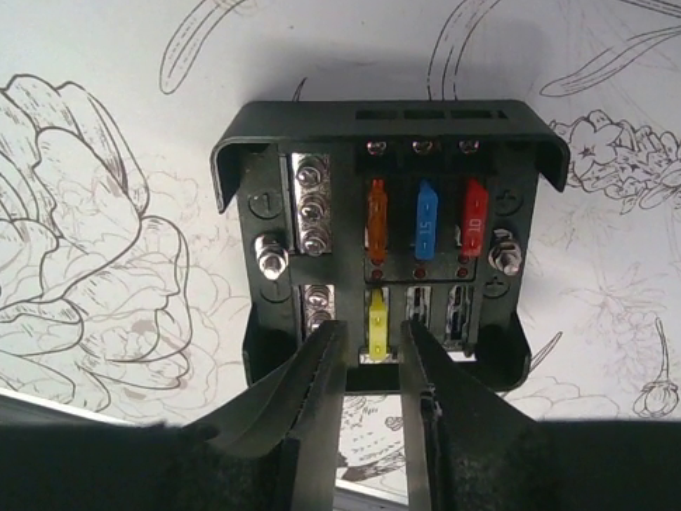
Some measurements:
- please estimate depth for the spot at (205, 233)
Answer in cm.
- About 18.4 centimetres.
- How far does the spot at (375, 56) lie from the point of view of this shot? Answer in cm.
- About 15.4 centimetres.
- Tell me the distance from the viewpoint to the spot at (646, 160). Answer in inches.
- About 6.6 inches.
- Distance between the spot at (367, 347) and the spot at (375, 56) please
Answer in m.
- About 0.087 metres.
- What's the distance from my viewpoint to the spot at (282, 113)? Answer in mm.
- About 150 millimetres.
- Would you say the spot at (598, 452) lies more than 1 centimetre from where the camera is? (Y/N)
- Y.
